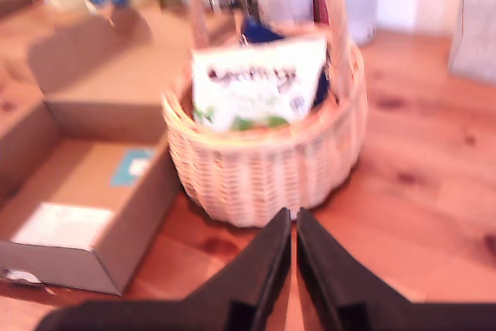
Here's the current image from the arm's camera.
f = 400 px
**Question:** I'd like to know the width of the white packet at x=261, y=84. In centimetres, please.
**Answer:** About 7.3 cm.

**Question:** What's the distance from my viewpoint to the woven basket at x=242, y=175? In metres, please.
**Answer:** About 0.342 m.

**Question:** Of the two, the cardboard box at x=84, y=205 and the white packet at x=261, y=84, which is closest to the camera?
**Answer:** The white packet.

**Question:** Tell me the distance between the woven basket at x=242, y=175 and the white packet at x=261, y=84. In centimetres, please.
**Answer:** About 7.9 cm.

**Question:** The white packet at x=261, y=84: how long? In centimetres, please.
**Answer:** About 10.7 cm.

